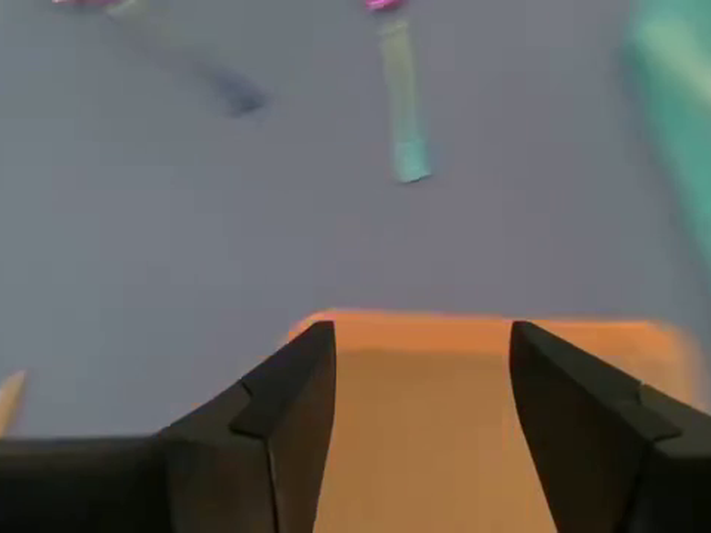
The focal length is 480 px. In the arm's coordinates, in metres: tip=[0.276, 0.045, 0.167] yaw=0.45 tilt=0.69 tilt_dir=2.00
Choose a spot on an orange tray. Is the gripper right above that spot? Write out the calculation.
Orange tray: pixel (431, 468)
Where the gripper would land: (397, 399)
Gap right in the image ≈ 0.019 m
Gap up in the image ≈ -0.037 m
Image right, in the arm's axes = (cos(yaw), sin(yaw)) = (cos(0.45), sin(0.45)) = (0.900, 0.435)
Image up, in the arm's axes = (-sin(yaw), cos(yaw)) = (-0.435, 0.900)
Move = gap right × image right + gap up × image up = 0.019 × (0.900, 0.435) + (-0.037) × (-0.435, 0.900) = (0.033, -0.025) m
Target = tip + move = (0.276, 0.045) + (0.033, -0.025) = (0.309, 0.020) m
Length of the move = √(0.033² + (-0.025)²) = 0.041 m
Lined up (within 0.02 m)? 0.041 ≥ 0.02, so no
